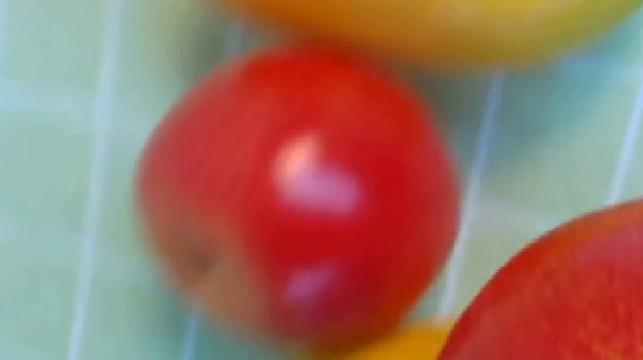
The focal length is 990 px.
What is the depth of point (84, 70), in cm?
30.7
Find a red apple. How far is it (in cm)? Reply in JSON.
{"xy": [297, 184], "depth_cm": 22.2}
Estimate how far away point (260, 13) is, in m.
0.244
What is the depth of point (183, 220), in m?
0.236
